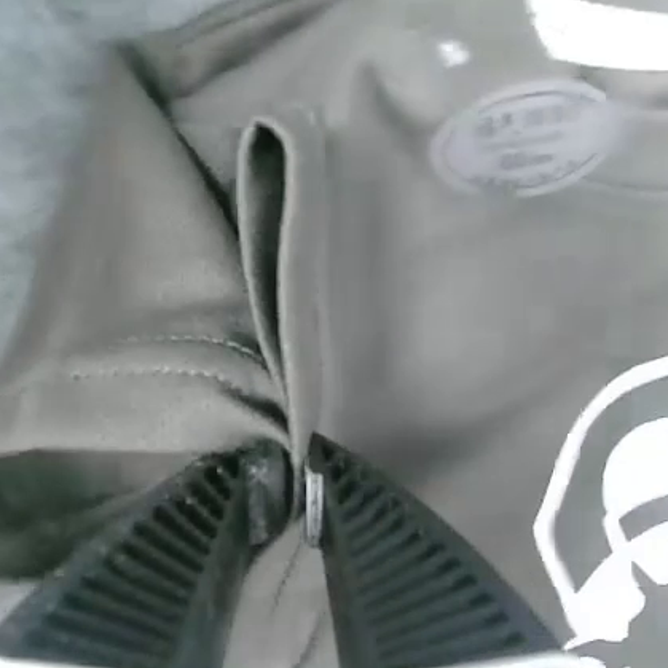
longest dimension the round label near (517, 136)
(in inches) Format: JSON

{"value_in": 1.7}

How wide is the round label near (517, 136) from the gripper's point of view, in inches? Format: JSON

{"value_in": 1.0}

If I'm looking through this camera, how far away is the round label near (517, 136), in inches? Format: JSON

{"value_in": 6.4}

